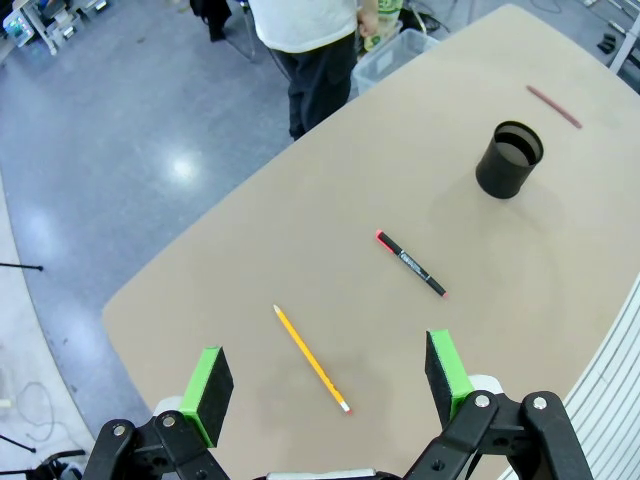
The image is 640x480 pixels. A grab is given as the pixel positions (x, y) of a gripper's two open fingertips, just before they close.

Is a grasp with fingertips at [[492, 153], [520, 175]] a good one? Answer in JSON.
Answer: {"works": false, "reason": "too_narrow"}

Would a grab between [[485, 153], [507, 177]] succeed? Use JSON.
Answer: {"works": false, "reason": "too_narrow"}

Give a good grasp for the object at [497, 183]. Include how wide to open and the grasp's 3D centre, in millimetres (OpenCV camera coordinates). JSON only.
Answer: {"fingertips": [[482, 146], [530, 181]], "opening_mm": 89, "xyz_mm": [275, -127, 479]}

